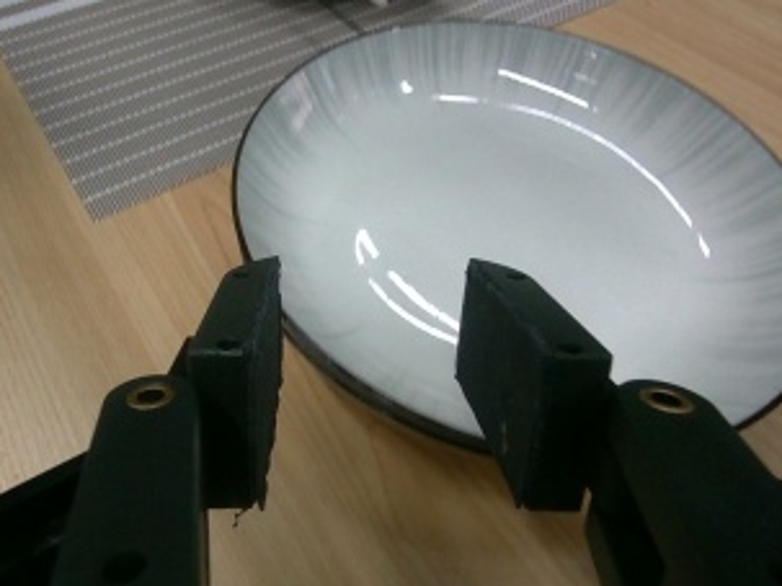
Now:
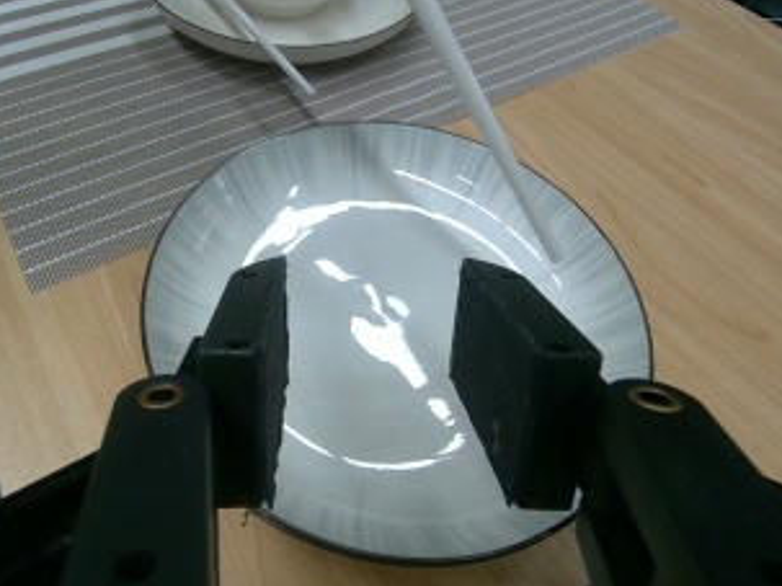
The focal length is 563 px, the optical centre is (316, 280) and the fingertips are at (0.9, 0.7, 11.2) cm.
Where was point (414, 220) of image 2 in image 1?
[507, 124]
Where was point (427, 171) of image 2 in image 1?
[518, 72]
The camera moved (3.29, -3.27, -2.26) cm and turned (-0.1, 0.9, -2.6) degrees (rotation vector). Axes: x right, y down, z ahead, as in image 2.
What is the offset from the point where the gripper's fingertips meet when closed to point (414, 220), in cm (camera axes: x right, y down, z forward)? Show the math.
Same point in image 1: (507, 124)
Lens distortion: small
Corrected for the turn = (507, 124) rotated by (0.1, -0.9, 2.6) degrees = (504, 132)
Parallax in x = 504 - 414 = 90 px
Pixels from centre = 504 - 316 = 188 px
Depth = (focal length · move right - pixels from centre · move ahead) / parallax = (563 · 3.29 - 188 · (-2.26)) / 90 = (1852.27 - (-424.88)) / 90 = 2277.15 / 90 = 25.3 cm
Right of the camera = (x - centre x) · depth / focal length = (414 - 316) · 25.3 / 563 = 4.4 cm
Down from the camera = (y - centre y) · depth / focal length = (220 - 280) · 25.3 / 563 = -2.7 cm
Offset = (right, down, depth) - fingertips = (4.4, -2.7, 25.3) - (0.9, 0.7, 11.2) = (3.5, -3.4, 14.1) cm
Would the fingertips close on that exact spot? no
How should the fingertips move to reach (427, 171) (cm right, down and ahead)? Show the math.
Same point in image 1: (518, 72)
Lens distortion: small
Corrected for the turn = (518, 72) rotated by (0.1, -0.9, 2.6) degrees = (517, 81)
Parallax in x = 517 - 427 = 90 px
Pixels from centre = 517 - 316 = 201 px
Depth = (focal length · move right - pixels from centre · move ahead) / parallax = (563 · 3.29 - 201 · (-2.26)) / 90 = (1852.27 - (-454.26)) / 90 = 2306.53 / 90 = 25.6 cm
Right of the camera = (x - centre x) · depth / focal length = (427 - 316) · 25.6 / 563 = 5.0 cm
Down from the camera = (y - centre y) · depth / focal length = (171 - 280) · 25.6 / 563 = -5.0 cm
Offset = (right, down, depth) - fingertips = (5.0, -5.0, 25.6) - (0.9, 0.7, 11.2) = (4.1, -5.7, 14.4) cm
Would the fingertips close on that exact spot? no
